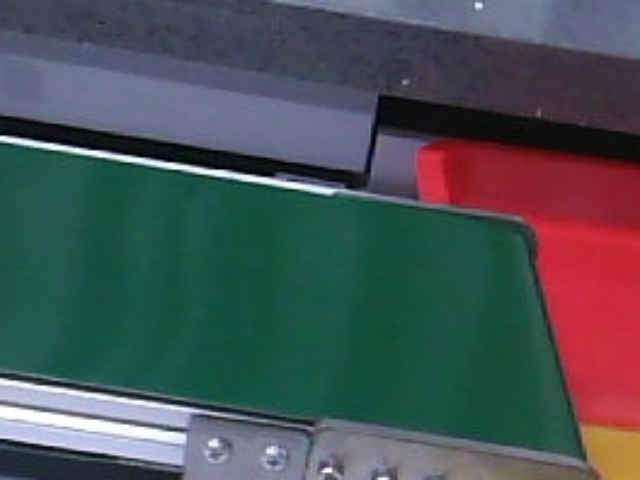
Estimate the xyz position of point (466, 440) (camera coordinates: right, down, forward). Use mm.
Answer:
(39, 54, 319)

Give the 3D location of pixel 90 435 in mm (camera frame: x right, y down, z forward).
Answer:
(-62, 53, 318)

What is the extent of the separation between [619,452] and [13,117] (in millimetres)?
381

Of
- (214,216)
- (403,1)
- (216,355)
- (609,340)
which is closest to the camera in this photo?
(216,355)

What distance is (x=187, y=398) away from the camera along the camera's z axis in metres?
0.318

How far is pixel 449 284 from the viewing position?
1.320ft

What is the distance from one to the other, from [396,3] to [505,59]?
0.064m

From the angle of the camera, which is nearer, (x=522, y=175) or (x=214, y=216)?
(x=214, y=216)

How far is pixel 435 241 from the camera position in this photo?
0.432 meters

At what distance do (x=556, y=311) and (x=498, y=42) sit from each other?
13.7 cm

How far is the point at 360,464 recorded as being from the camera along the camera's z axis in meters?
0.316

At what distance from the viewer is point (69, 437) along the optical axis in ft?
1.045

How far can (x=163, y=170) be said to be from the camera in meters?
0.448

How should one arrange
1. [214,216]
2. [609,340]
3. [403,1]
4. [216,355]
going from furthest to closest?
[403,1]
[609,340]
[214,216]
[216,355]

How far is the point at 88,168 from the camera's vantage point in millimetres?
440

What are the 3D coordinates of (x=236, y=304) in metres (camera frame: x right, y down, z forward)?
(-0.026, 0.020, 0.368)

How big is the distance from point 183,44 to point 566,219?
21.8cm

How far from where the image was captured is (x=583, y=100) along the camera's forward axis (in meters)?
0.601

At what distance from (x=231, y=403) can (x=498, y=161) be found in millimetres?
336

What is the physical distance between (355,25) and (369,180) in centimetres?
9.4

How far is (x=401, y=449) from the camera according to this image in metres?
0.315

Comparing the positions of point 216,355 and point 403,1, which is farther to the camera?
point 403,1

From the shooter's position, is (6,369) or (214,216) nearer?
(6,369)
